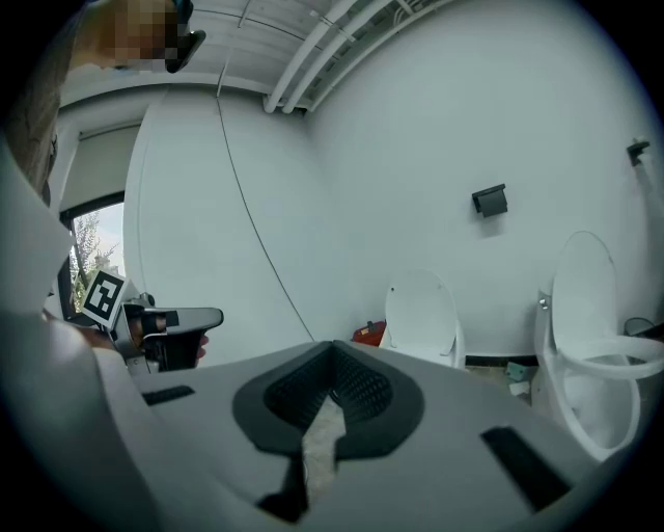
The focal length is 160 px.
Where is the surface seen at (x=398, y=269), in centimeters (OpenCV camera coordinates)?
(50.2, 4.0, 109.7)

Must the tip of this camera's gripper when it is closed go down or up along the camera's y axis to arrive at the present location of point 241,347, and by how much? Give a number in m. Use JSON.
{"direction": "down", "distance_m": 0.423}

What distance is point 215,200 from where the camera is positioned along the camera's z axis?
2.604ft

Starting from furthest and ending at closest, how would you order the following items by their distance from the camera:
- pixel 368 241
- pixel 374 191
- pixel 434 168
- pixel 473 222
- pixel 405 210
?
pixel 368 241, pixel 374 191, pixel 405 210, pixel 434 168, pixel 473 222

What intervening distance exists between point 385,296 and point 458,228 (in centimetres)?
74.0

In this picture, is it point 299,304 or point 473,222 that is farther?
point 299,304

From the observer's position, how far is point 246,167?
0.938m

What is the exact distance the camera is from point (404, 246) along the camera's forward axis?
40.62 inches

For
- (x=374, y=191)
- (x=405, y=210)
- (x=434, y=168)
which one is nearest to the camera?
(x=434, y=168)

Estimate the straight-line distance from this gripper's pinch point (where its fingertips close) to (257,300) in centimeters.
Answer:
90.1

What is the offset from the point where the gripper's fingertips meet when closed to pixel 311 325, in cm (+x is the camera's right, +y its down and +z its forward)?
(-12.9, 38.9, 97.0)

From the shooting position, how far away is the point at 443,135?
2.098 feet

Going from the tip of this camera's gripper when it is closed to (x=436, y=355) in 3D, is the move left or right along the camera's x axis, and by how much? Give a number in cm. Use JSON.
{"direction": "right", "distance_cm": 47.8}

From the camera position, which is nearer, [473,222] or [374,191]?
[473,222]

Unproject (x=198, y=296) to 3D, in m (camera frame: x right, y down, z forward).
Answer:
(-0.702, 0.172, 0.678)

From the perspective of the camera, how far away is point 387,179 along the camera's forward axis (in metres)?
0.991

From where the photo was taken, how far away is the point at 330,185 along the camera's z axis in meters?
1.408

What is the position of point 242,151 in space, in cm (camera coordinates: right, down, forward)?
(-66.0, -84.4, 92.6)

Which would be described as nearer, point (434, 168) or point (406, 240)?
point (434, 168)

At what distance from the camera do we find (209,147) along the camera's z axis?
77.0cm

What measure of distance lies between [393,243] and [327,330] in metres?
0.824

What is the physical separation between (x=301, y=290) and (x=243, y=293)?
1.275 feet

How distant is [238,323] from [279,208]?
2.664ft

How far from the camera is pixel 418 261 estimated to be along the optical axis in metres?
0.971

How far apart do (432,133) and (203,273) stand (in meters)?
1.552

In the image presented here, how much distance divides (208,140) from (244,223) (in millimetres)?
717

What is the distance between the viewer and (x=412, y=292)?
2.400 feet
